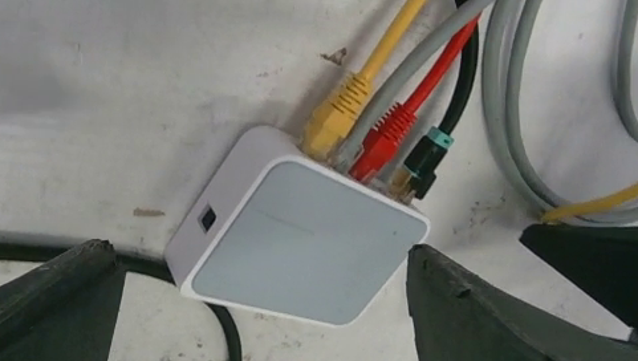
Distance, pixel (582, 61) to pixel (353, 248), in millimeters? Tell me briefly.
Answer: I'd say 159 mm.
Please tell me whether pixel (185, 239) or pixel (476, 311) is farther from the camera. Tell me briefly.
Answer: It would be pixel (185, 239).
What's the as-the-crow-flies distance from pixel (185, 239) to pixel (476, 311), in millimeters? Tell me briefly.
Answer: Close to 143 mm.
